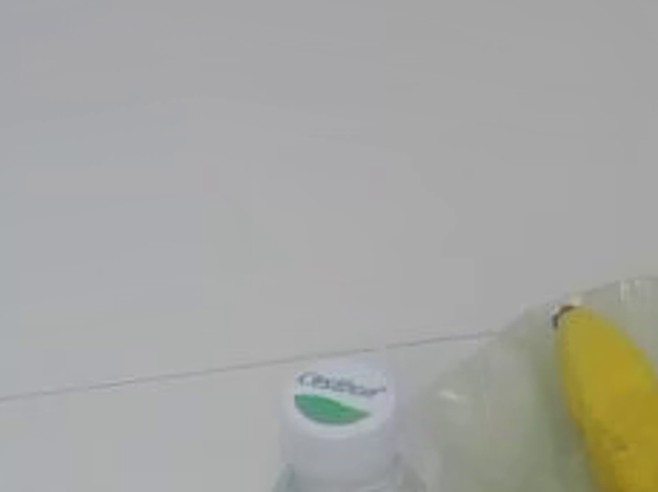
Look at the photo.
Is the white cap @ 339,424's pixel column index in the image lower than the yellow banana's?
yes
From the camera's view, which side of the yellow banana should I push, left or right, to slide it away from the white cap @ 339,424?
left
